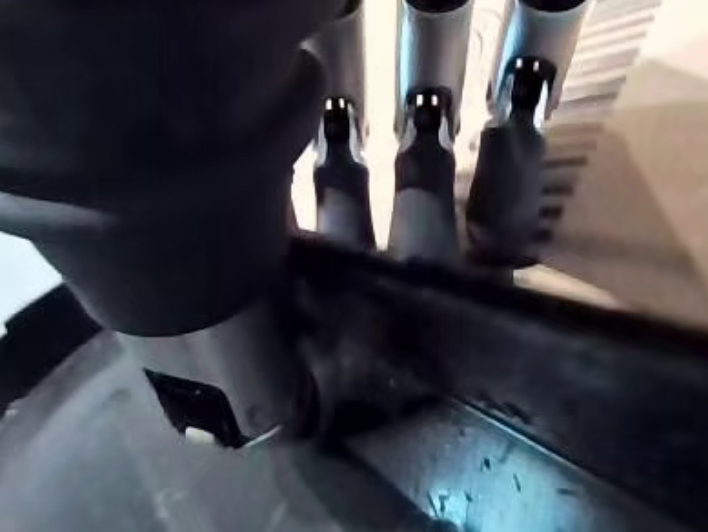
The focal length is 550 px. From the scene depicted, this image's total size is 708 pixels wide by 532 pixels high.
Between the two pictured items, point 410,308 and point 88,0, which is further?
point 410,308

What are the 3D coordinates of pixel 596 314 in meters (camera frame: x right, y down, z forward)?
(0.033, 0.006, 0.077)

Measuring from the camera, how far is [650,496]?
6.8 cm

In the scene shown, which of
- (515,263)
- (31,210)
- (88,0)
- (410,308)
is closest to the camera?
(88,0)

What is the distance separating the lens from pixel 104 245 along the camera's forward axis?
0.07m

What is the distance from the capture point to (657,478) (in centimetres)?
6.6

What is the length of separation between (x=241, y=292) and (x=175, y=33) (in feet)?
0.14

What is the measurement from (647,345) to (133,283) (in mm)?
64

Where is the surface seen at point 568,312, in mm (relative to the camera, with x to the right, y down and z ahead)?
(29, 6, 77)

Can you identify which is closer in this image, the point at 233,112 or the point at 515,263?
the point at 233,112

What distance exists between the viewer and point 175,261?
0.231 ft

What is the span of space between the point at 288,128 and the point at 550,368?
0.05 m

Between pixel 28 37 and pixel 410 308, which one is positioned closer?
pixel 28 37

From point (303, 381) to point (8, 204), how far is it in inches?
2.23

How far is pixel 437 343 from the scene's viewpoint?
0.278 feet

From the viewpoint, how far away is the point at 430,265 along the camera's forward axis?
0.09 meters

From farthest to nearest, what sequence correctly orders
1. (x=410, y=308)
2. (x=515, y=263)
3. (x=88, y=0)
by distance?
(x=515, y=263) > (x=410, y=308) > (x=88, y=0)

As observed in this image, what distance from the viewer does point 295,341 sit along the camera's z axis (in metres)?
0.10

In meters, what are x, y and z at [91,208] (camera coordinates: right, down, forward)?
(-0.029, -0.006, 0.061)

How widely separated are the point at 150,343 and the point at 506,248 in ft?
0.23

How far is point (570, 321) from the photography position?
7.6 cm

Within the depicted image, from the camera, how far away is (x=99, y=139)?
53mm
